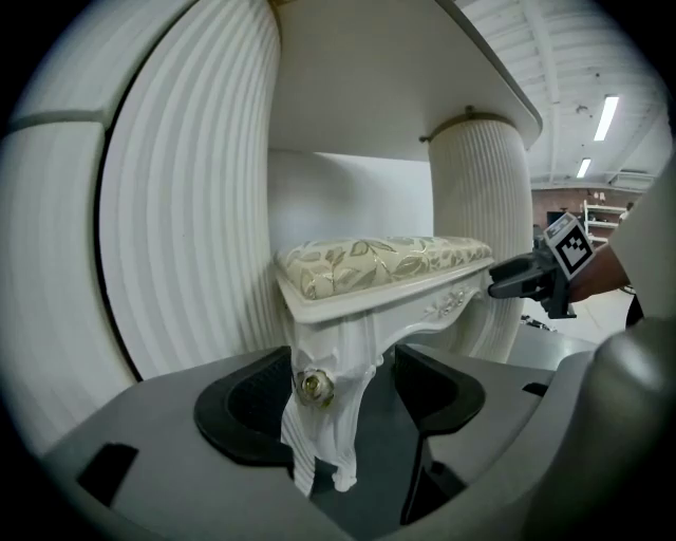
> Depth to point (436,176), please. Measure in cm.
35 cm or so.
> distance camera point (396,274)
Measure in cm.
12 cm or so.
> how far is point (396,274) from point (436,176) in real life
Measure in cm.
My estimate is 39 cm.
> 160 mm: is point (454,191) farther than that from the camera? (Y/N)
Y
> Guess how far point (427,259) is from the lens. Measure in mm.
It's about 134 mm away.
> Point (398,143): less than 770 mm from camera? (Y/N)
Y
